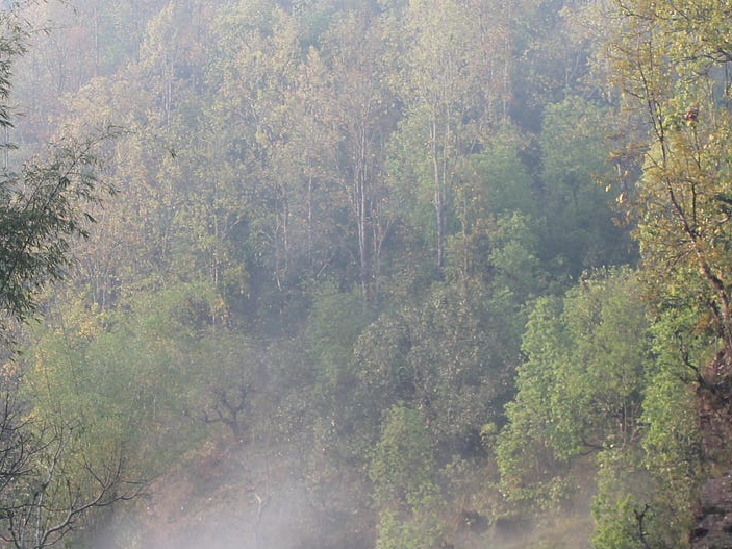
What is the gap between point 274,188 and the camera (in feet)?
226

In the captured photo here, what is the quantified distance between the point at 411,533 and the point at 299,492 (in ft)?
34.0

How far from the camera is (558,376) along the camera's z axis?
38703mm

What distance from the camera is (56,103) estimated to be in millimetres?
78741

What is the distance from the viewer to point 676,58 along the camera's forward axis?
2516cm

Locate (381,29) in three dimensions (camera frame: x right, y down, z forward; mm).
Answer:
(855, -15001, 74340)

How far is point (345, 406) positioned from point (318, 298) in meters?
8.33

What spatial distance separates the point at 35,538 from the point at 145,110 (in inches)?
1680

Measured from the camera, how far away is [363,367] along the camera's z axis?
5293cm

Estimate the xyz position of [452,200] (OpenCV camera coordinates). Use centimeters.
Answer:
(433, -373, 6150)

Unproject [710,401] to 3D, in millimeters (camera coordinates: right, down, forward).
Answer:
(6673, 2504, 23861)

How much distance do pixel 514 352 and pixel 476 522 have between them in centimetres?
756

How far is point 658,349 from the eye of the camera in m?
26.6

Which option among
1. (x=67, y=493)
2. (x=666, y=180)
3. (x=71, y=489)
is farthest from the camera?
(x=67, y=493)

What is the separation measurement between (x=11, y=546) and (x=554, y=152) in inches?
1648

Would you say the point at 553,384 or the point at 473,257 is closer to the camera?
the point at 553,384

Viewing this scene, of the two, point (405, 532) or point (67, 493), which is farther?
point (405, 532)

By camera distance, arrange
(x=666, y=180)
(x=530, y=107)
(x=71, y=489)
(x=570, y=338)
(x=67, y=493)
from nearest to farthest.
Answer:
1. (x=666, y=180)
2. (x=71, y=489)
3. (x=67, y=493)
4. (x=570, y=338)
5. (x=530, y=107)

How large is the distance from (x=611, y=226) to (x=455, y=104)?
1230 centimetres

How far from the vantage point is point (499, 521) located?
45.3 m

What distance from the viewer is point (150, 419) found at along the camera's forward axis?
150 ft

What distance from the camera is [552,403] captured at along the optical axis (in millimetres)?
38053
